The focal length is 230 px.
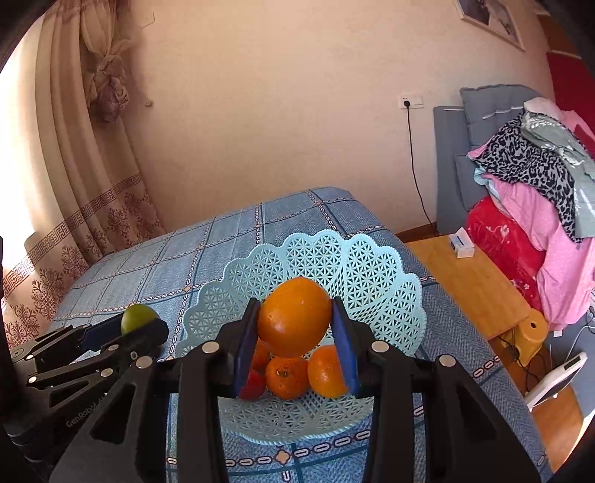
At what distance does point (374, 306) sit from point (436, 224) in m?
1.527

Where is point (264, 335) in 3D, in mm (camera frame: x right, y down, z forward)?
(-15, 44, 106)

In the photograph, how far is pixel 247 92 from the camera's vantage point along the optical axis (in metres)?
0.909

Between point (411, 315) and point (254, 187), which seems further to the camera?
point (254, 187)

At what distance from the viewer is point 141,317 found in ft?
0.423

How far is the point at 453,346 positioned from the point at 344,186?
114.9cm

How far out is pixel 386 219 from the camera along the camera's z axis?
4.450ft

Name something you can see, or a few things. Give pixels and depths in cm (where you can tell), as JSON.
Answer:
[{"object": "small white box", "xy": [461, 243], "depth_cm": 82.3}, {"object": "low wooden table", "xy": [472, 278], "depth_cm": 71.1}, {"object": "basket", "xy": [375, 268], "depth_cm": 21.5}, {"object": "yellow stool", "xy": [531, 334]}]

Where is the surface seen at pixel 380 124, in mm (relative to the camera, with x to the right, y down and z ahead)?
(465, -659, 1057)

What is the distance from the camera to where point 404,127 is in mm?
1070

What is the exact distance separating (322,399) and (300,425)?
0.115 feet

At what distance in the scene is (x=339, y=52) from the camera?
0.839 m

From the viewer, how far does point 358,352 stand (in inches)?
3.02

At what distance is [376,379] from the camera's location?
0.065m

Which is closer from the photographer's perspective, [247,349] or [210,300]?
[247,349]

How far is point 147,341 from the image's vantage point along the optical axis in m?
0.115

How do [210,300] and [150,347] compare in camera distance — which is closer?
[150,347]

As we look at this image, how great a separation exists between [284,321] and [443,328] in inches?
6.71
